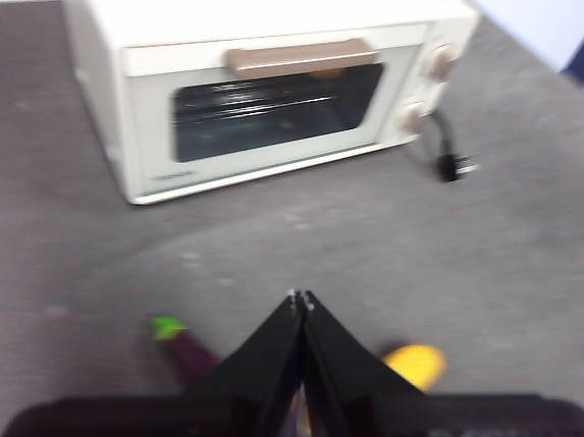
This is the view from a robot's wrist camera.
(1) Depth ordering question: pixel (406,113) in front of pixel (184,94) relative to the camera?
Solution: no
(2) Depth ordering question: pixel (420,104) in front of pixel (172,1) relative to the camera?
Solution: no
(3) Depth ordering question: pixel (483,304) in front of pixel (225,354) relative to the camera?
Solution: no
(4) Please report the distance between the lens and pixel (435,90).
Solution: 0.528 m
